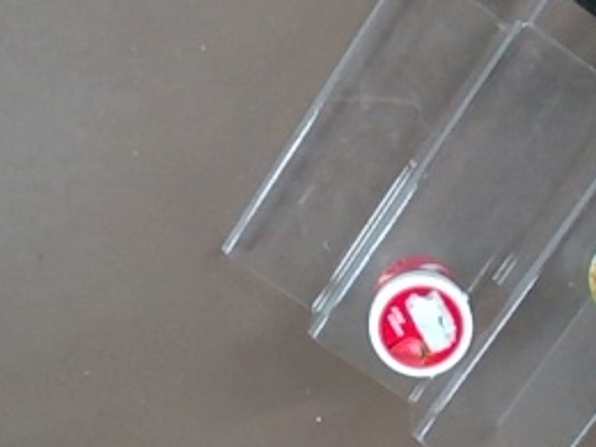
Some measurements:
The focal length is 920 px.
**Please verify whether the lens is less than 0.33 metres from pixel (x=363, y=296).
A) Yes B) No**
B

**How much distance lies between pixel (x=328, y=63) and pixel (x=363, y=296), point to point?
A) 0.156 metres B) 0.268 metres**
A

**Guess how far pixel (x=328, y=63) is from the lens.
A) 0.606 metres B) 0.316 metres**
A

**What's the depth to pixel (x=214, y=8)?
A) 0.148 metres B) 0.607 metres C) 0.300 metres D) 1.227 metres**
B

